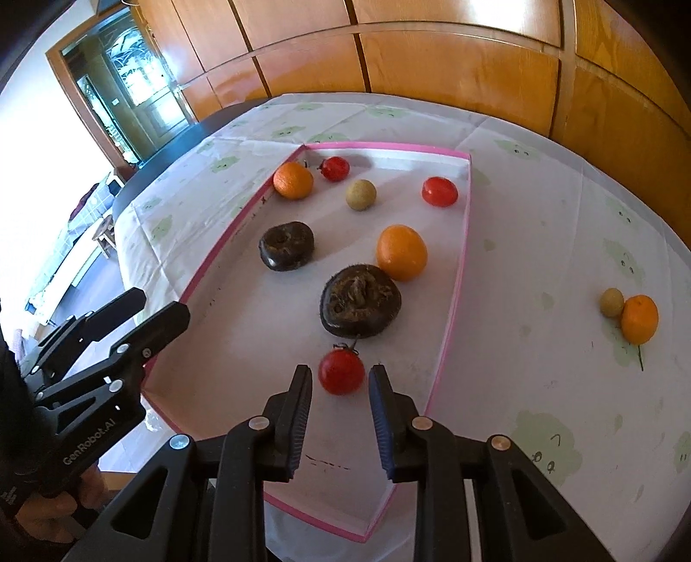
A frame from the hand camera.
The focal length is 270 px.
Do you see a dark brown fruit anywhere?
Answer:
Yes
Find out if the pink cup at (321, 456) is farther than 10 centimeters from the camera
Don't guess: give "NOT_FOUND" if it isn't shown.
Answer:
NOT_FOUND
Where along the depth axis is pixel (511, 465), counting from the camera in cm?
Answer:
5.4
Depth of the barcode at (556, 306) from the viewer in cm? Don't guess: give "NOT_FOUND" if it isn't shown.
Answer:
NOT_FOUND
